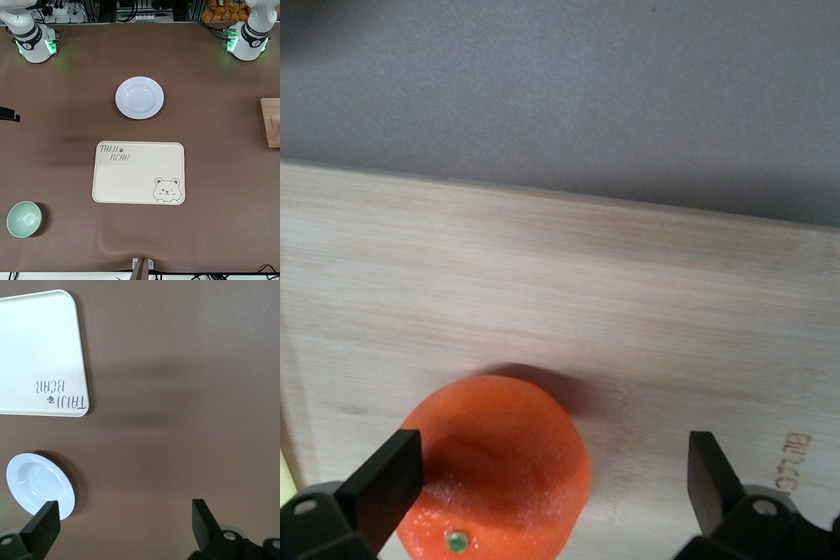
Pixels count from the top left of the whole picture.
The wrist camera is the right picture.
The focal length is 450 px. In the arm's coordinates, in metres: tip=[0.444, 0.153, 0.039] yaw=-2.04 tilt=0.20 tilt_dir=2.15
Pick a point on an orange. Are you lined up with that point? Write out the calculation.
Orange: pixel (494, 468)
Where the gripper would land: (556, 456)
Offset right in the image ~ -0.017 m
Offset up in the image ~ 0.008 m (measured in the arm's xy plane; from this camera angle, the point appears below the landing spot)
Image right, in the arm's axes = (cos(yaw), sin(yaw)) = (cos(-2.04), sin(-2.04)) = (-0.452, -0.892)
Image up, in the arm's axes = (-sin(yaw), cos(yaw)) = (0.892, -0.452)
Move = offset right * image right + offset up * image up = -0.017 * (-0.452, -0.892) + 0.008 * (0.892, -0.452) = (0.015, 0.012) m
New position = tip + move = (0.444, 0.153) + (0.015, 0.012) = (0.459, 0.165) m
Distance to move = sqrt(0.015**2 + 0.012**2) = 0.019 m
Lined up (within 0.02 m)? 0.019 < 0.02, so yes
